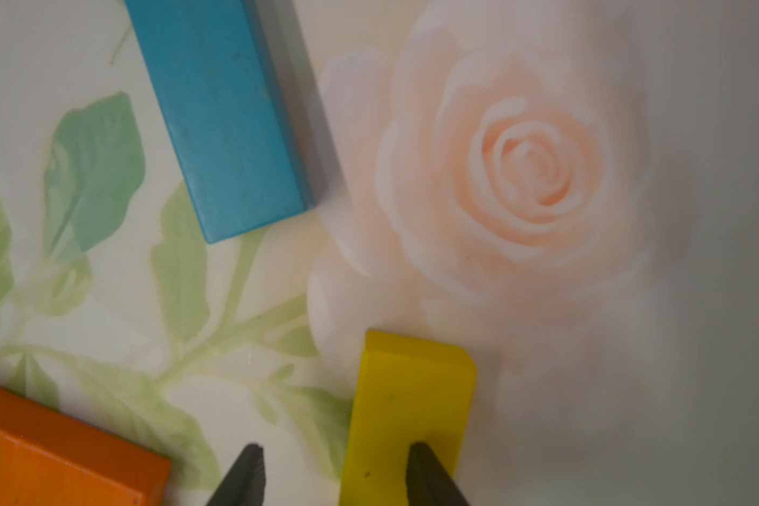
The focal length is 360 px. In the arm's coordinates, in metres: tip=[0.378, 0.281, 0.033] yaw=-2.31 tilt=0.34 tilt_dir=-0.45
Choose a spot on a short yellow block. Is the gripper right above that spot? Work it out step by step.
Short yellow block: at (410, 393)
Where the gripper would land: (341, 437)
Gap right in the image ≈ 0.019 m
Gap up in the image ≈ 0.013 m
Image right, in the arm's axes = (cos(yaw), sin(yaw)) = (cos(-2.31), sin(-2.31)) = (-0.674, -0.739)
Image up, in the arm's axes = (-sin(yaw), cos(yaw)) = (0.739, -0.674)
Move = gap right × image right + gap up × image up = 0.019 × (-0.674, -0.739) + 0.013 × (0.739, -0.674) = (-0.003, -0.023) m
New position = tip + move = (0.378, 0.281) + (-0.003, -0.023) = (0.375, 0.258) m
Distance to move = √((-0.003)² + (-0.023)²) = 0.023 m
Lined up (within 0.02 m)? 0.023 ≥ 0.02, so no
